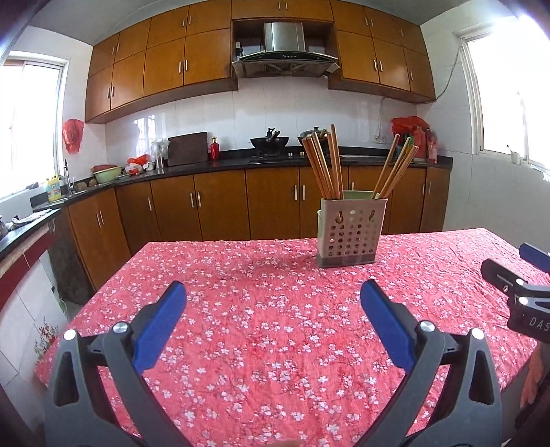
(1) Going by depth from the camera, is the surface at <103, 215> the nearer one relative to the surface at <245, 250>?
Solution: No
(2) what is distance of the surface at <160, 113> to the camera
(Unit: m) No need to be exact.
Solution: Depth: 1.7 metres.
(3) Depth order question: does the surface at <109, 212> come after the surface at <349, 320> going away from the camera?
Solution: Yes
(4) Distance of the surface at <122, 262> from the lens (m)? No need to be exact.
Solution: I'd say 1.5 metres.
(5) For this image, is the surface at <358, 59> less than 0.91 metres away from the camera?
Solution: No
(6) how far apart the surface at <349, 320> and the surface at <109, 212>
(Unit: m) No need to be exact.
Solution: The distance is about 1.8 metres.
